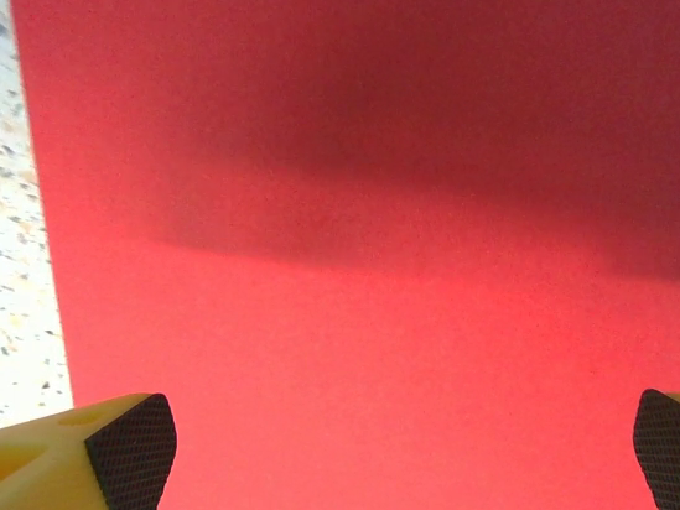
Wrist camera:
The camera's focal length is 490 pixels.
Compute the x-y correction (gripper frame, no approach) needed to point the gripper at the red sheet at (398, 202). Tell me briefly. You'd move 0.1in left and 1.1in up.
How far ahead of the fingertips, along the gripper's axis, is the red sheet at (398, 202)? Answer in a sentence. Ignoring sideways offset, the red sheet at (398, 202) is ahead of the fingertips along the gripper's pointing direction by 1.7in.
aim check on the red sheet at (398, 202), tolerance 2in yes
